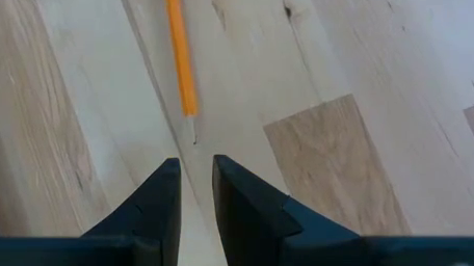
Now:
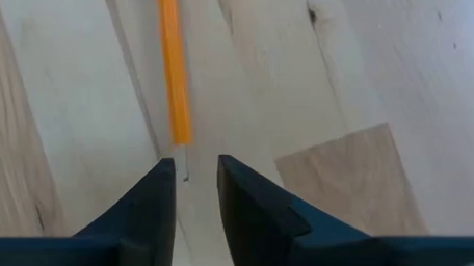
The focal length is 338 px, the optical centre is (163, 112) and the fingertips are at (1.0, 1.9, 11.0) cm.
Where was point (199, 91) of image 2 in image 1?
[202, 76]
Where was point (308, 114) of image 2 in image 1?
[288, 89]
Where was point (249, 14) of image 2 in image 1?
[238, 12]
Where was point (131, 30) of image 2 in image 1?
[145, 30]
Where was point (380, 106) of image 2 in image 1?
[345, 80]
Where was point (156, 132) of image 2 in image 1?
[169, 114]
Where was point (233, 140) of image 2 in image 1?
[230, 113]
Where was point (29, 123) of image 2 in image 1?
[69, 108]
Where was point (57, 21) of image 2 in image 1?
[87, 26]
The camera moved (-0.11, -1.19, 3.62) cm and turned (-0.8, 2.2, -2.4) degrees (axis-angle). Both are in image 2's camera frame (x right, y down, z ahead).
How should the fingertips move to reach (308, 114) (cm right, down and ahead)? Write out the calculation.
In image 1: (288, 89)
Lens distortion: small
With the camera's turn undone = (288, 89) rotated by (0.8, -2.2, 2.4) degrees = (274, 90)
Disparity in x = 274 − 308 = -34 px
Pixels from centre = 274 − 163 = 111 px
Depth = (focal length × move right − pixels from centre × move ahead) / disparity = (338 × (-0.11) − 111 × 3.62) / (-34) = (-37.18 − 401.82) / (-34) = -439 / (-34) = 12.9 cm
Right of the camera = (x − centre x) × depth / focal length = (308 − 163) × 12.9 / 338 = 5.5 cm
Down from the camera = (y − centre y) × depth / focal length = (114 − 112) × 12.9 / 338 = 0.1 cm
From the fingertips = (right, down, depth) − fingertips = (5.5, 0.1, 12.9) − (1.0, 1.9, 11.0) = (4.5, -1.8, 1.9) cm
Between the fingers? no
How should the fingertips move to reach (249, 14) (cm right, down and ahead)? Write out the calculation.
In image 1: (238, 12)
Lens distortion: small
With the camera's turn undone = (238, 12) rotated by (0.8, -2.2, 2.4) degrees = (229, 11)
Disparity in x = 229 − 249 = -20 px
Pixels from centre = 229 − 163 = 66 px
Depth = (focal length × move right − pixels from centre × move ahead) / disparity = (338 × (-0.11) − 66 × 3.62) / (-20) = (-37.18 − 238.92) / (-20) = -276.1 / (-20) = 13.8 cm
Right of the camera = (x − centre x) × depth / focal length = (249 − 163) × 13.8 / 338 = 3.5 cm
Down from the camera = (y − centre y) × depth / focal length = (14 − 112) × 13.8 / 338 = -4.0 cm
From the fingertips = (right, down, depth) − fingertips = (3.5, -4.0, 13.8) − (1.0, 1.9, 11.0) = (2.5, -5.9, 2.8) cm
Between the fingers? no
